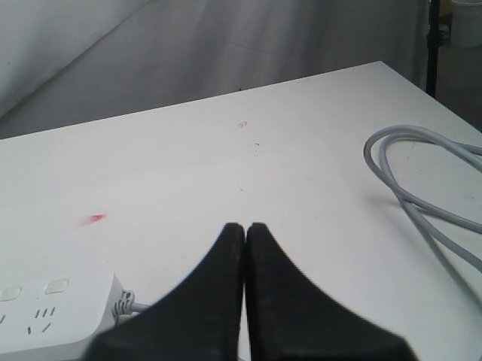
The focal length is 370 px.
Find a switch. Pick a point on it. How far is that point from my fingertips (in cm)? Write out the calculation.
Where the fingertips would meet: pixel (245, 270), depth ≈ 12.0 cm
Switch: pixel (59, 286), depth ≈ 32.0 cm
Ahead = object depth - fingertip depth = 32.0 - 12.0 = 20.0 cm
Right of the fingertips ≈ -15.7 cm
Down from the fingertips ≈ 6.9 cm
Straight-line distance = √(ahead² + right² + down²) = √(20.0² + (-15.7)² + 6.9²) = 26.3 cm
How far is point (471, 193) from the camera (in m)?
0.374
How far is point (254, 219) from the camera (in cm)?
39.1
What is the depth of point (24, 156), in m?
0.595
